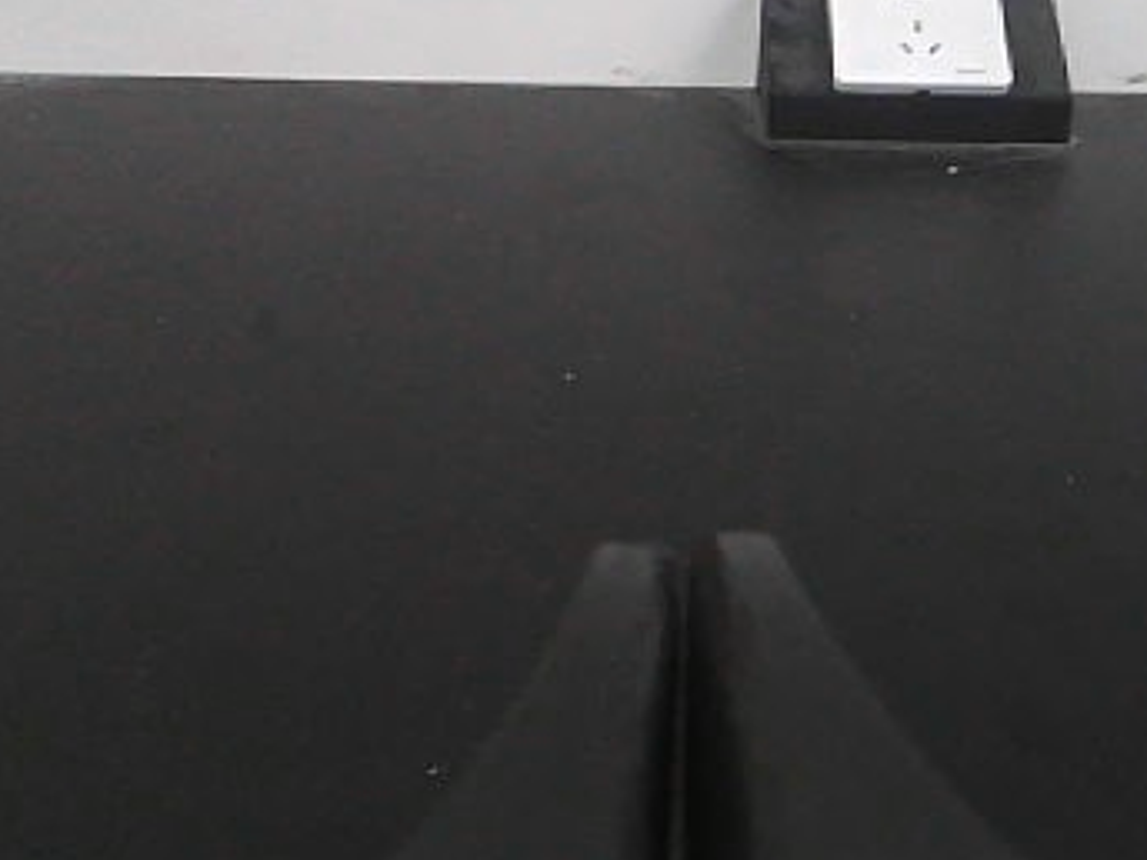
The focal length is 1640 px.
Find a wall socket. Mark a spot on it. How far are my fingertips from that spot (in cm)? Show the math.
Where the fingertips would meet: at (681, 650), depth ≈ 12.0 cm
Wall socket: at (911, 25), depth ≈ 80.8 cm
Ahead = object depth − fingertip depth = 80.8 − 12.0 = 68.8 cm
Right of the fingertips ≈ 11.5 cm
Down from the fingertips ≈ -13.7 cm
Distance = √(ahead² + right² + down²) = √(68.8² + 11.5² + (-13.7)²) = 71.1 cm
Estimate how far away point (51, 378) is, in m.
0.55
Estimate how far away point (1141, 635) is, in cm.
42.4
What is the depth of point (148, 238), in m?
0.66
